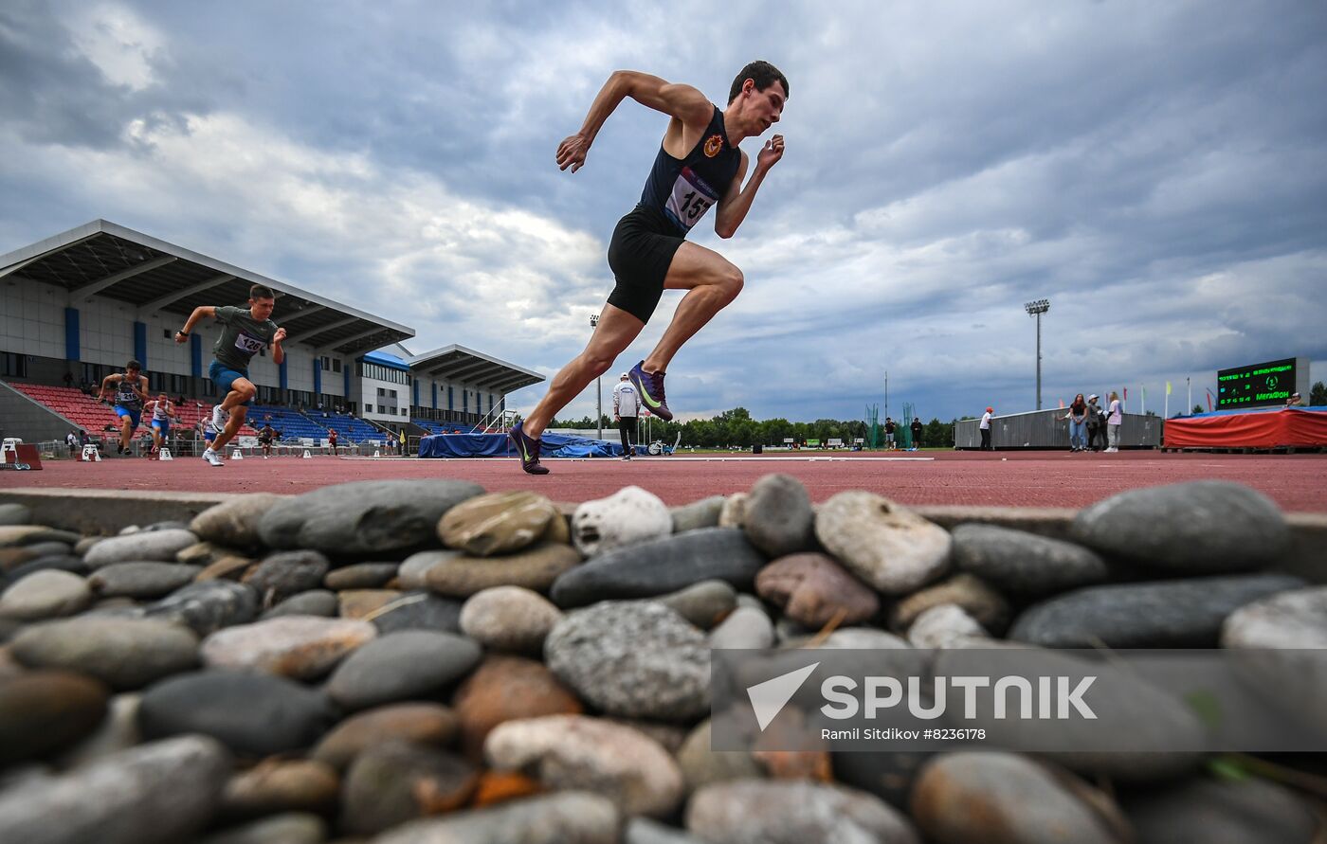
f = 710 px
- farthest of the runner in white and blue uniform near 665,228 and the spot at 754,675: The runner in white and blue uniform near 665,228.
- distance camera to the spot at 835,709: 1.35 m.
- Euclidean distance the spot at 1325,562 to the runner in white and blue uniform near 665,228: 2.21 m.
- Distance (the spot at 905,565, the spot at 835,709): 0.36 m.
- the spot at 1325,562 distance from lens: 1.44 m.
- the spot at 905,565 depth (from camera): 1.54 m.
